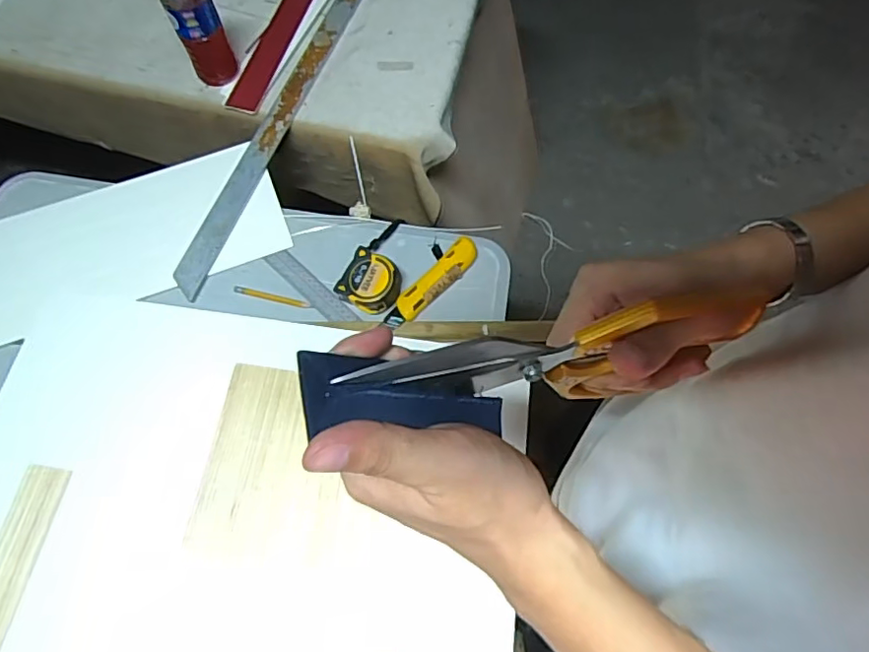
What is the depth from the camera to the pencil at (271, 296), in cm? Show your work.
Edges: (233, 289), (310, 305)
Actual size across the view ≈ 9.6 cm
Apparent size = √((310 - 233)² + (305 - 289)²) = 79 px
Focal length ≈ 580 px
Distance = focal length · actual size / apparent size = 580 · 9.6 / 79 = 70.5 cm
